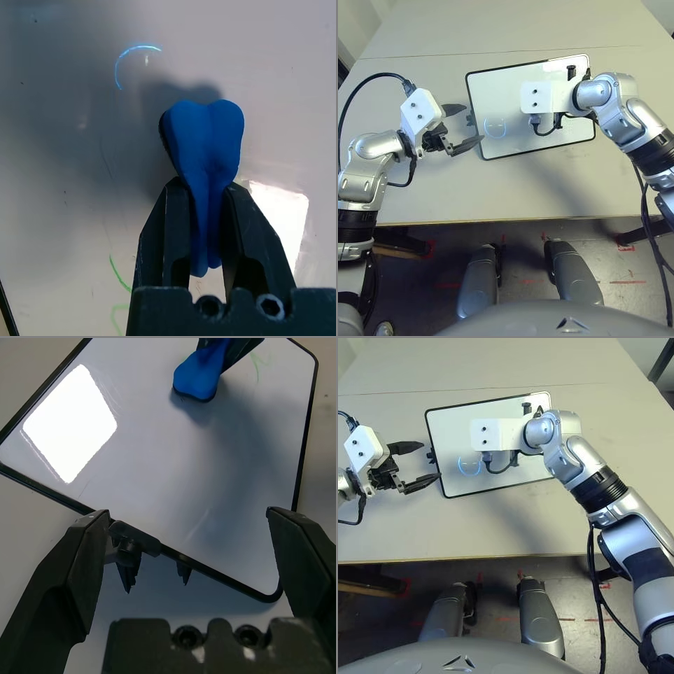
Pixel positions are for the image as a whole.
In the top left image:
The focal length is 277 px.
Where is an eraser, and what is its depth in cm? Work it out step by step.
Pixel: (204, 151)
Edge pixels: (201, 103), (207, 269)
Size in the image = √((207 - 201)² + (269 - 103)²) = 166 px
True size ≈ 7.0 cm
Depth = focal length × true size / size in the image = 277 × 7.0 / 166 = 11.7 cm
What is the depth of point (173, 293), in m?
0.063
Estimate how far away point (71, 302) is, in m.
0.160
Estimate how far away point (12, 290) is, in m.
0.149
